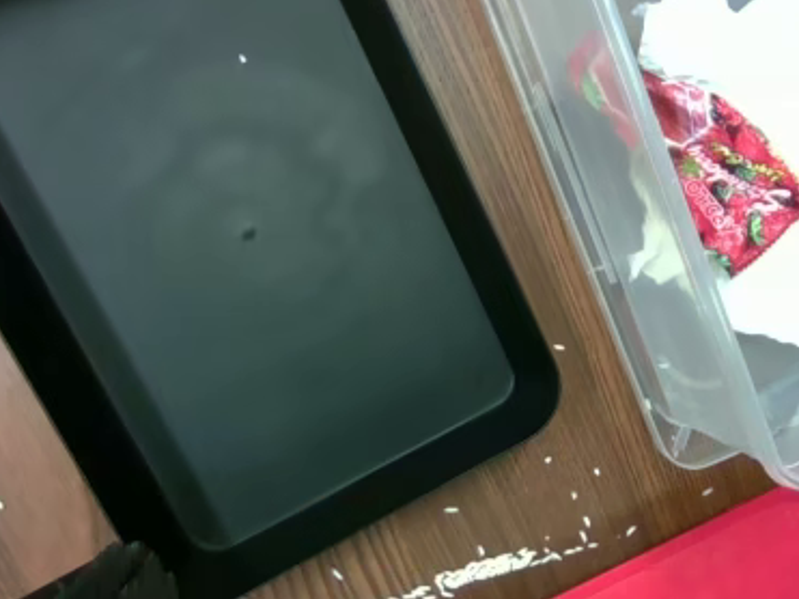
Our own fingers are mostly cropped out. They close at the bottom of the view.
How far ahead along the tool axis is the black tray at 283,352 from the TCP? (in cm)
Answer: About 20.9 cm along the axis.
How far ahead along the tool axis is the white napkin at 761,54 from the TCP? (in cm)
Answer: About 28.7 cm along the axis.
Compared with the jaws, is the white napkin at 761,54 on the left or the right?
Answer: Right, I think.
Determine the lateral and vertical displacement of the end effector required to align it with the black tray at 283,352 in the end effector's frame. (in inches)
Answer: It's 4.0 in left and 2.9 in down.
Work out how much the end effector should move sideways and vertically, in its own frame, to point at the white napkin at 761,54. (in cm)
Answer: Shift 12.2 cm right and 4.6 cm up.
